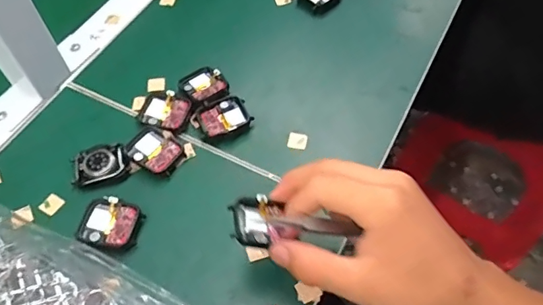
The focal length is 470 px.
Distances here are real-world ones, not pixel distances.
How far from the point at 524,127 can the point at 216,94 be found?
1.863ft

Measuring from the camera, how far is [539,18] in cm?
61.8

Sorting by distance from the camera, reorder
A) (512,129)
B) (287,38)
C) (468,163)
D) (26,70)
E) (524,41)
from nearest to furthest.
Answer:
(26,70)
(287,38)
(524,41)
(512,129)
(468,163)

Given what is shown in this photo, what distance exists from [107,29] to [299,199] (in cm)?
31.8

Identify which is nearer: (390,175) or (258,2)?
(390,175)

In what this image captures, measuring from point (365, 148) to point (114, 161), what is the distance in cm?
21.3

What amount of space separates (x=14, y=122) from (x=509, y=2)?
643 millimetres

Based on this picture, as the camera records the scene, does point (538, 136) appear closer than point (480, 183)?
Yes

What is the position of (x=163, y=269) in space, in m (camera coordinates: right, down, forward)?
(-0.082, 0.089, 0.352)

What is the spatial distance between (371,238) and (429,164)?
3.537 ft

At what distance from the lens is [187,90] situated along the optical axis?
1.414 ft

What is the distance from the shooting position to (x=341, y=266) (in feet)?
0.90

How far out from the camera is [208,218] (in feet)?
1.22

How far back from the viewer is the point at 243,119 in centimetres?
40.8

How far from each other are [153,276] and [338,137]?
0.20 meters

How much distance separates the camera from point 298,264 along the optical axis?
0.913ft

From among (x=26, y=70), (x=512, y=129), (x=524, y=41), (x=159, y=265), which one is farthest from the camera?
(x=512, y=129)

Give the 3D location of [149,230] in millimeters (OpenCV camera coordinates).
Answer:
(-96, 61, 365)

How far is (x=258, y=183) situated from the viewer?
38.2 centimetres

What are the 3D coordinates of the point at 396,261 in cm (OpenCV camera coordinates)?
(7.2, 6.3, 26.8)

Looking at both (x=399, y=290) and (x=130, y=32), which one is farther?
(x=130, y=32)

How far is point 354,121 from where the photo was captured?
42.2cm

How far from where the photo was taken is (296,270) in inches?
10.98
